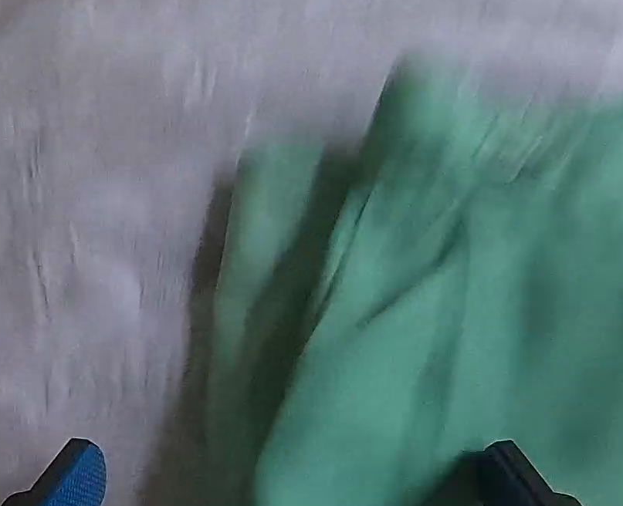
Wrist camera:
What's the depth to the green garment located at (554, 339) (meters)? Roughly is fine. The camera is 0.12 m from the green garment located at (554, 339).
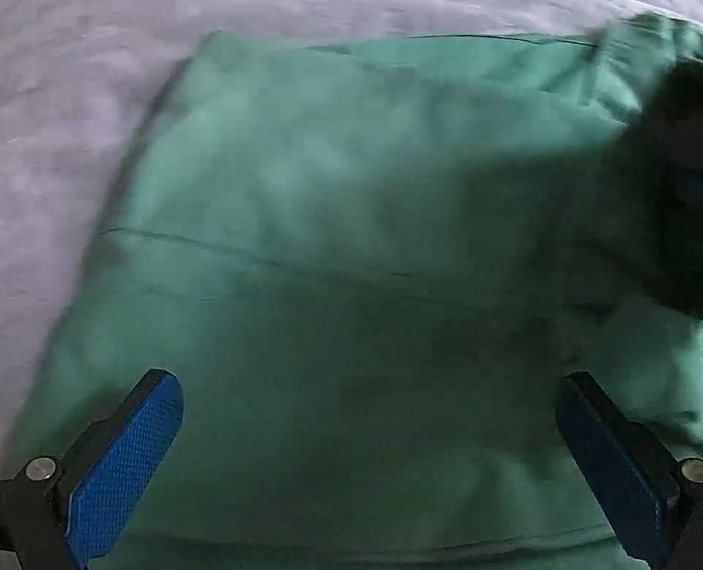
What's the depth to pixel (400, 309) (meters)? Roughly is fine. The camera is 0.15 m from pixel (400, 309).
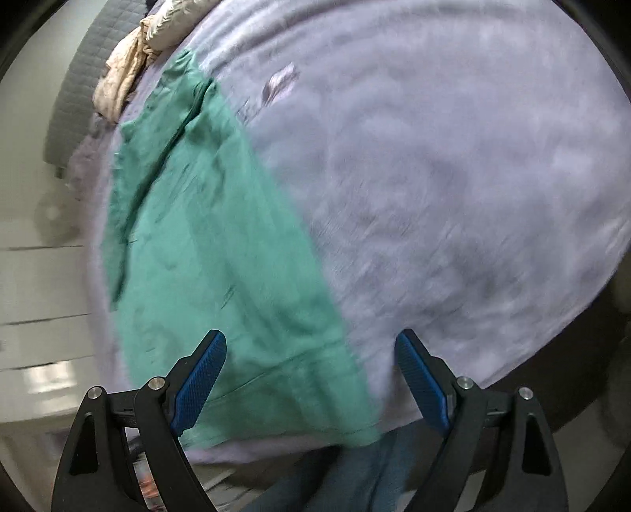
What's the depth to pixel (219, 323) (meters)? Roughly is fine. The camera is 0.17 m from pixel (219, 323).
